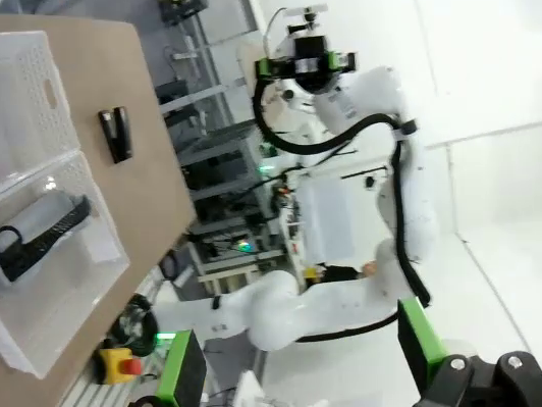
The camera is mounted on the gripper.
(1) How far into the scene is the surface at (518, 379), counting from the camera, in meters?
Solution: Roughly 0.076 meters.
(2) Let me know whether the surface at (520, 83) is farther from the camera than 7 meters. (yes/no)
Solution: No.
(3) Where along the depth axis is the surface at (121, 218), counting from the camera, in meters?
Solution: Roughly 0.715 meters.
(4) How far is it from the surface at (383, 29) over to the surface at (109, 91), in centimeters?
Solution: Roughly 304.1 centimeters.
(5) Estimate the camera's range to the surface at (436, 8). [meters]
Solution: Roughly 2.879 meters.
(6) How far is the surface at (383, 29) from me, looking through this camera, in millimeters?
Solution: Roughly 3065 millimeters.
